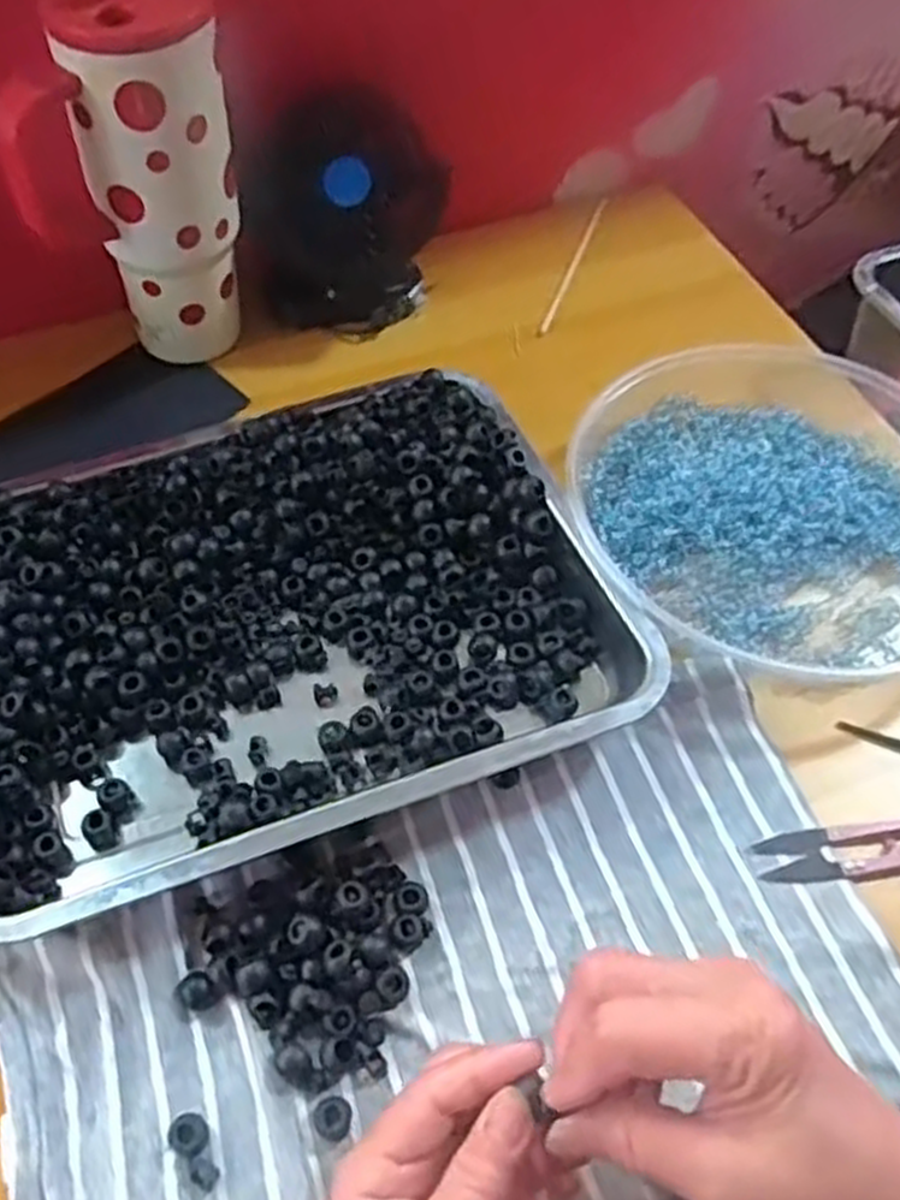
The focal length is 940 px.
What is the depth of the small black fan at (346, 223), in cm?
60.6
